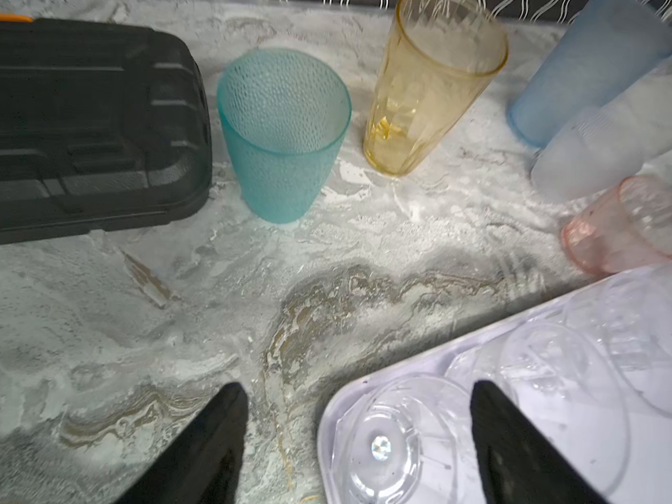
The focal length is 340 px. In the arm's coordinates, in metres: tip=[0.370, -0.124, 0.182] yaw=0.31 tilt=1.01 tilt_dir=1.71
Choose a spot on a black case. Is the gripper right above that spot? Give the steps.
Black case: at (45, 123)
Spot straight below the gripper: (300, 409)
Gap right in the picture ≈ -0.175 m
Gap up in the picture ≈ 0.144 m
Picture right, in the arm's axes = (cos(yaw), sin(yaw)) = (cos(0.31), sin(0.31)) = (0.952, 0.305)
Picture up, in the arm's axes = (-sin(yaw), cos(yaw)) = (-0.305, 0.952)
Move = gap right * picture right + gap up * picture up = -0.175 * (0.952, 0.305) + 0.144 * (-0.305, 0.952) = (-0.211, 0.084) m
Target = tip + move = (0.370, -0.124) + (-0.211, 0.084) = (0.159, -0.040) m
Distance to move = sqrt((-0.211)^2 + 0.084^2) = 0.227 m
Lined up (within 0.02 m)? 0.227 >= 0.02, so no
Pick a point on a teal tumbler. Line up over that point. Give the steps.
Teal tumbler: at (283, 95)
Spot straight below the gripper: (300, 409)
Gap right in the picture ≈ -0.036 m
Gap up in the picture ≈ 0.180 m
Picture right, in the arm's axes = (cos(yaw), sin(yaw)) = (cos(0.31), sin(0.31)) = (0.952, 0.305)
Picture up, in the arm's axes = (-sin(yaw), cos(yaw)) = (-0.305, 0.952)
Move = gap right * picture right + gap up * picture up = -0.036 * (0.952, 0.305) + 0.180 * (-0.305, 0.952) = (-0.089, 0.160) m
Target = tip + move = (0.370, -0.124) + (-0.089, 0.160) = (0.281, 0.036) m
Distance to move = sqrt((-0.089)^2 + 0.160^2) = 0.183 m
Lined up before moving (within 0.02 m)? 0.183 >= 0.02, so no
